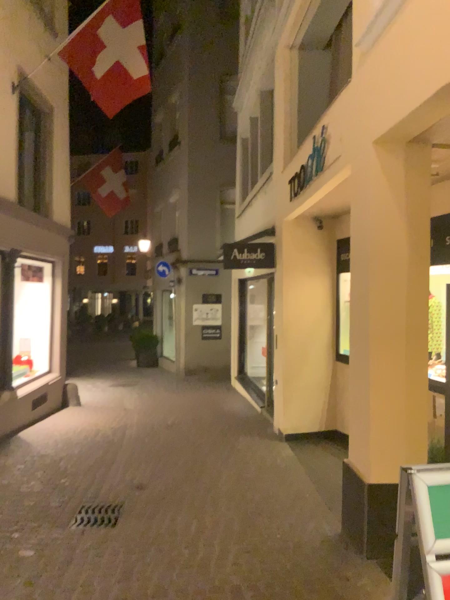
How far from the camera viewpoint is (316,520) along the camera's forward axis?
3865 mm

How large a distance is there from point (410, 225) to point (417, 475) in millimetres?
2354

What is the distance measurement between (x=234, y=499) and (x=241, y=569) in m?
1.27

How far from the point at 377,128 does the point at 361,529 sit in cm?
262

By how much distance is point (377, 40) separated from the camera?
3.14 meters

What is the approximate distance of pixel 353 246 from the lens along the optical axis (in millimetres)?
3332

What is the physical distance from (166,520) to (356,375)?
189 cm

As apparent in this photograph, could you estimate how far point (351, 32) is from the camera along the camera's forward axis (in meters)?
3.69

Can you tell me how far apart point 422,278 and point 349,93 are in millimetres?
1508

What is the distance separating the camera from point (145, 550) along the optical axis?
11.2 feet

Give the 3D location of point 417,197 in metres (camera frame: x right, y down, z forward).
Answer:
(1.25, -0.63, 3.26)

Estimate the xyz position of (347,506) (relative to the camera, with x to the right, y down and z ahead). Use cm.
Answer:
(88, 152, 360)

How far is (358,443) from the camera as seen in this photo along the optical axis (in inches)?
135

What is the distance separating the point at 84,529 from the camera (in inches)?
150

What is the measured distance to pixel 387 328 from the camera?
3.29m

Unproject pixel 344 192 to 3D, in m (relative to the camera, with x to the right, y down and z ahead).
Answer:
(0.97, -0.81, 4.05)

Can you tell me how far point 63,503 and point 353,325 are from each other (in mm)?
2948

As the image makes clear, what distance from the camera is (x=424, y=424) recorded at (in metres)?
3.33
